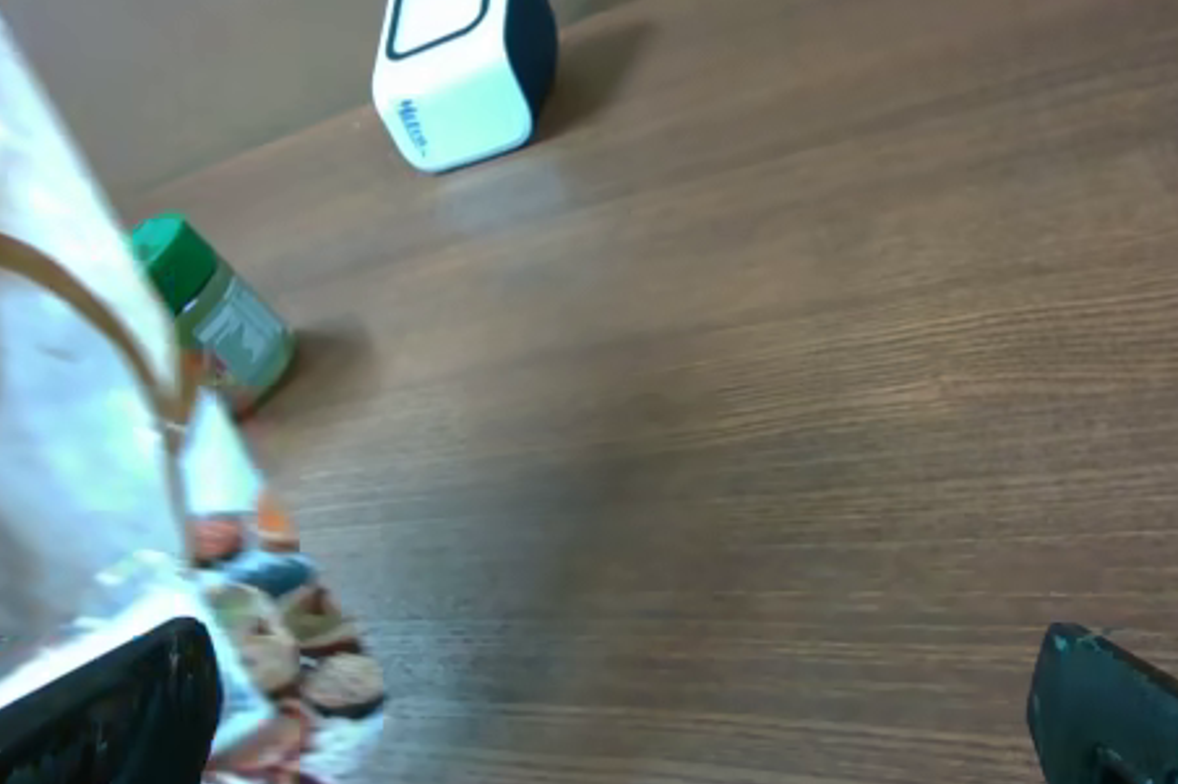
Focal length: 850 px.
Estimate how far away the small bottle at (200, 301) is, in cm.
38.7
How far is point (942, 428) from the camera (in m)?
0.236
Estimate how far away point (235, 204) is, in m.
0.624
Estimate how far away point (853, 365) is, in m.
0.266
